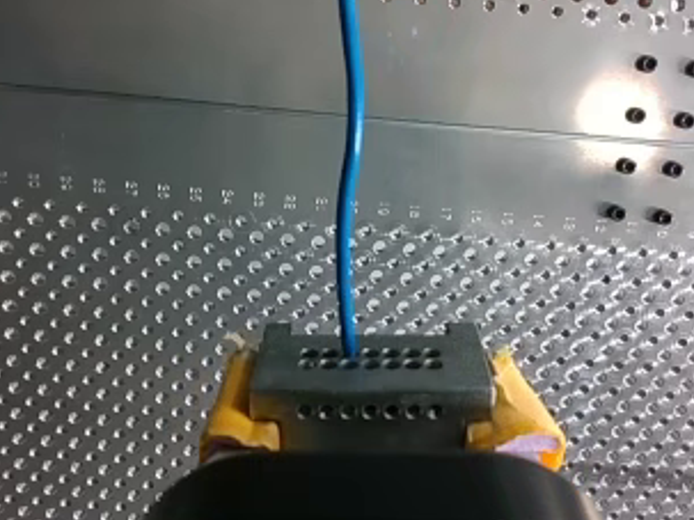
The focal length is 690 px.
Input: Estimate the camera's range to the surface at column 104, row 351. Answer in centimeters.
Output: ~46.8 centimeters
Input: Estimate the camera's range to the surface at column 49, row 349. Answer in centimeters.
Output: ~46.8 centimeters
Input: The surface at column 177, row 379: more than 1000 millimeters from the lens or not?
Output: No
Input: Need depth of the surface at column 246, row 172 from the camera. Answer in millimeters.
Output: ~435 millimeters
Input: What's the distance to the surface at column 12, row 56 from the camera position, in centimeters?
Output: ~41.7 centimeters
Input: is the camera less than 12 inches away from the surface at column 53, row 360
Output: No
